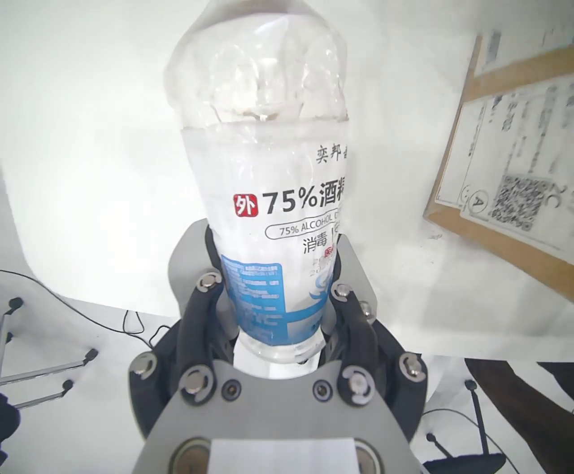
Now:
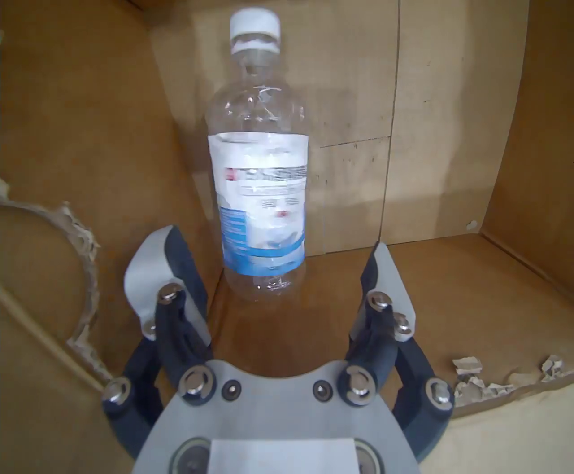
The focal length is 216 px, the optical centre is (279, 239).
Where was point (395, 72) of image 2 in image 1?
out of view
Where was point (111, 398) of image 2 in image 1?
on the gripper
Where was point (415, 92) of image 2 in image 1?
out of view
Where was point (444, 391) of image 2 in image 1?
on the gripper
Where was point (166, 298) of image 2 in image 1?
on the gripper
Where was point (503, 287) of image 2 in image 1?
out of view
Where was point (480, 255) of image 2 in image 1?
out of view
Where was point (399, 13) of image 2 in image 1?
out of view
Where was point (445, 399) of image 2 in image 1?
on the gripper
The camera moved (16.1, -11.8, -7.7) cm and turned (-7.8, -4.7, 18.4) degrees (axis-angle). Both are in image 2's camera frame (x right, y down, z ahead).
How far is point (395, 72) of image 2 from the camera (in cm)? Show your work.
Same point in image 1: out of view, so can't triangulate
Depth by eye ≈ 15.8 cm
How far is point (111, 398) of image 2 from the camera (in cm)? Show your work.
Same point in image 1: it moves with the camera, so can't triangulate
Depth by eye ≈ 6.4 cm
